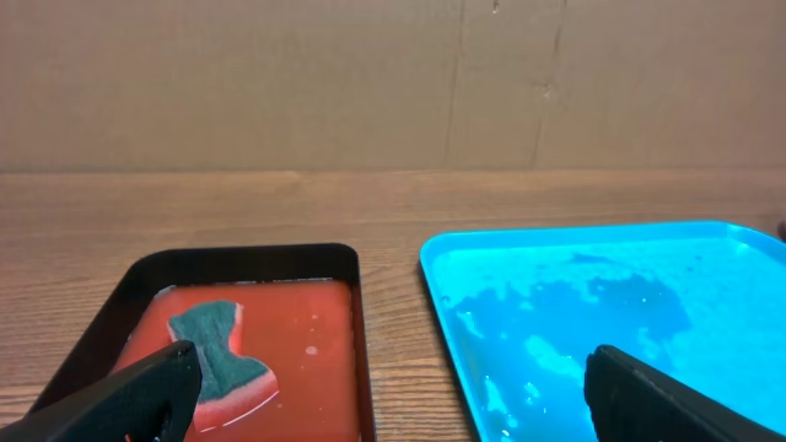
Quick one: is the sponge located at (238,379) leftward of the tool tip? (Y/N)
Y.
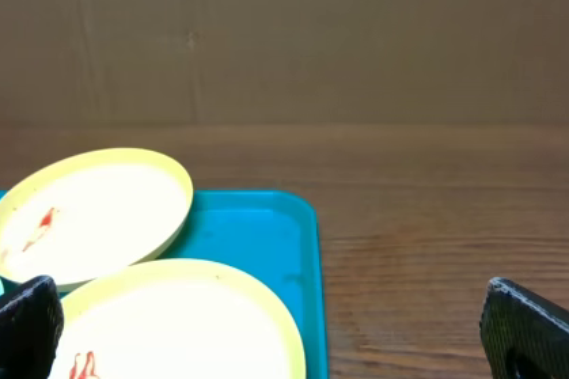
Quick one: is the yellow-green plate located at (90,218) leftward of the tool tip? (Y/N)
Y.
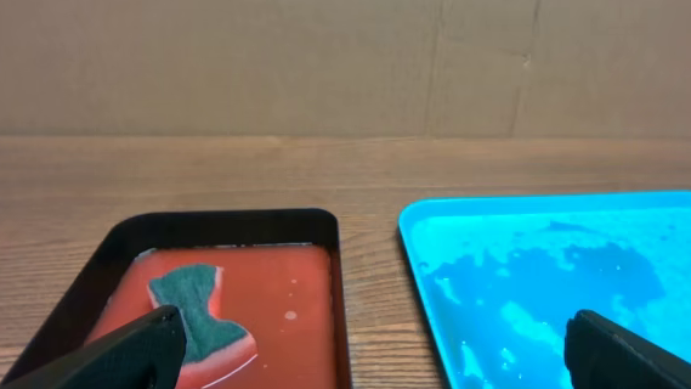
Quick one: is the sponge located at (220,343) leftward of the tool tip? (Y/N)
Y.
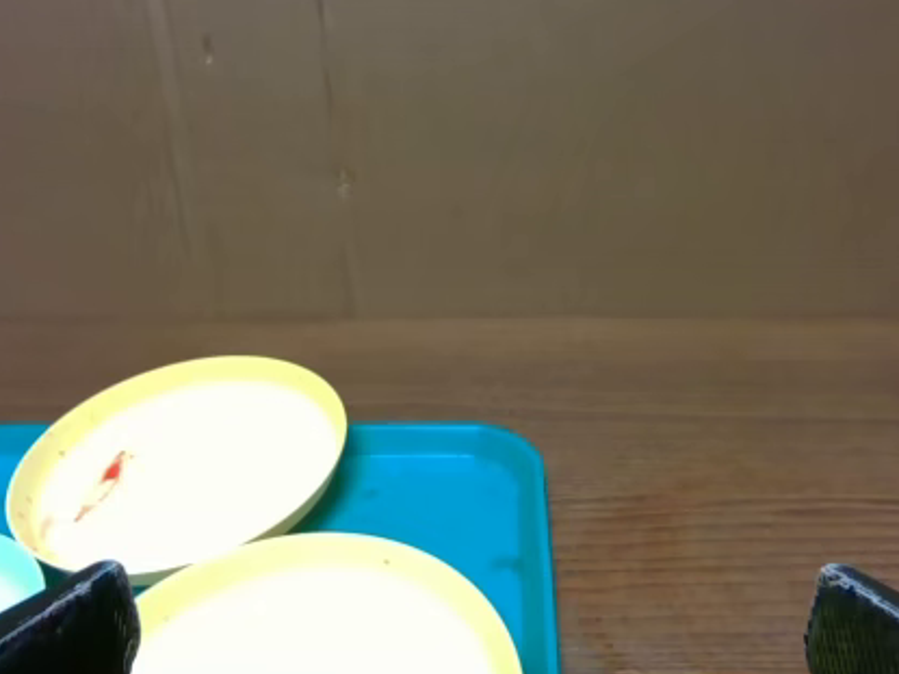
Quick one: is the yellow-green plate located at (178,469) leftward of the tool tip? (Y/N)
Y.
